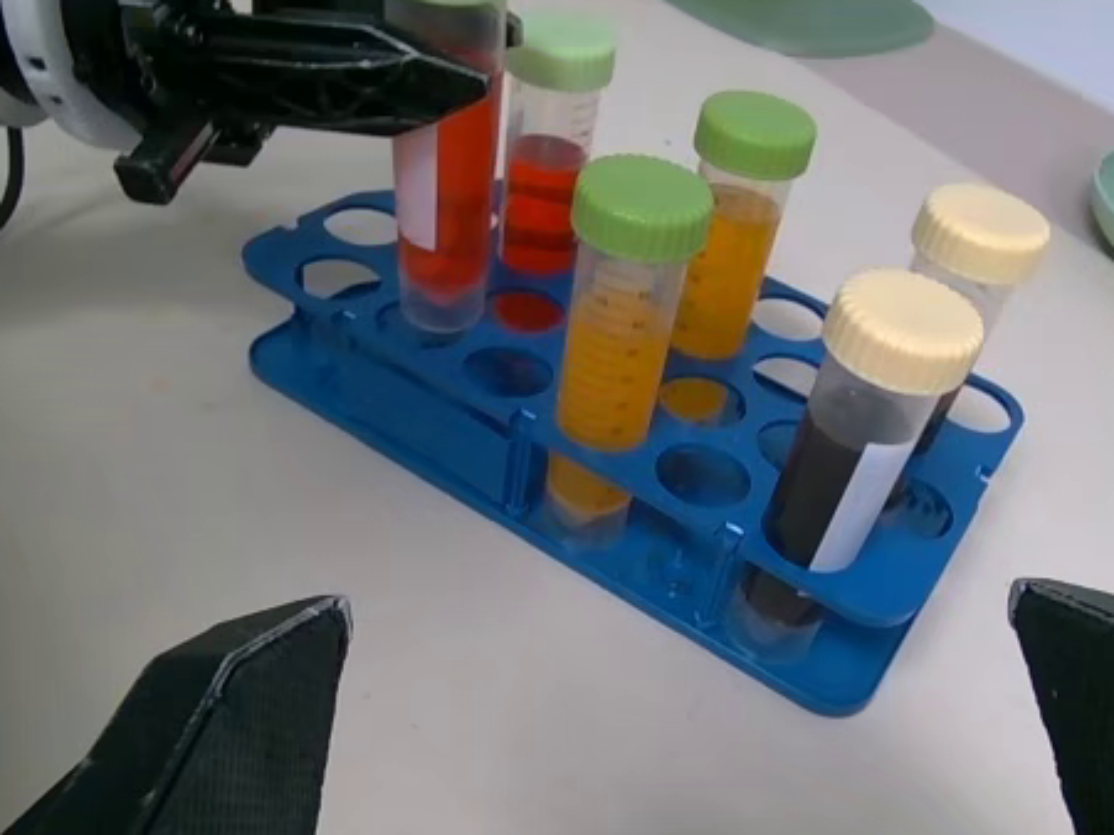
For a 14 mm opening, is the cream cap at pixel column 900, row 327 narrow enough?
No.

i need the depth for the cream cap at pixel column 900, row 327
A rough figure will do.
Around 8 in.

